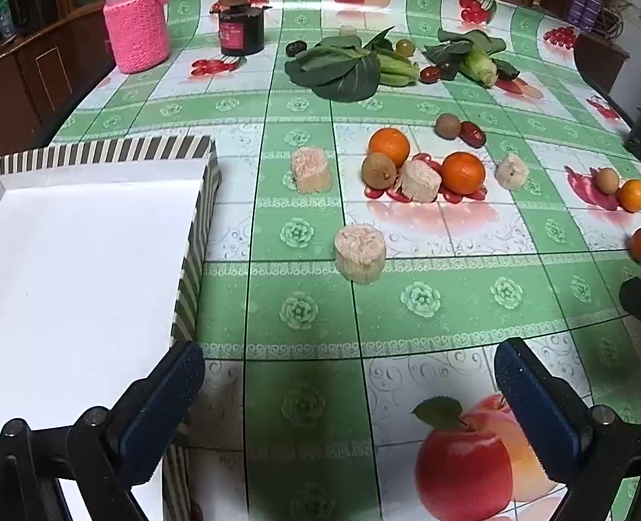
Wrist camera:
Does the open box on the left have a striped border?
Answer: Yes, the box has a striped border.
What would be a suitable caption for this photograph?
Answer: A robotic gripper faces assorted fruit and vegetables on a green and white patterned tablecloth.
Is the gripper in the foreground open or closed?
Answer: It is open.
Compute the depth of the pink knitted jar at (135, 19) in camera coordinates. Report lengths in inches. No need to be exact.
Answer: 11
